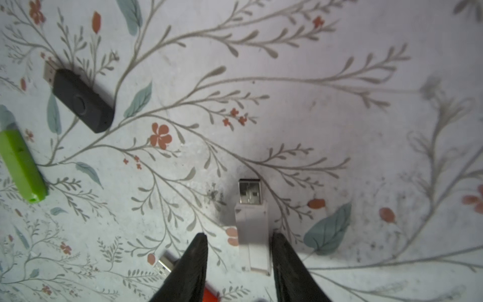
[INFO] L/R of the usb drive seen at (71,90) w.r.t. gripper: Left.
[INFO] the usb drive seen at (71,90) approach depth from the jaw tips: 4.1 cm.
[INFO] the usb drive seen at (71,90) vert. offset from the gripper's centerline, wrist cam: Up by 7.1 cm.
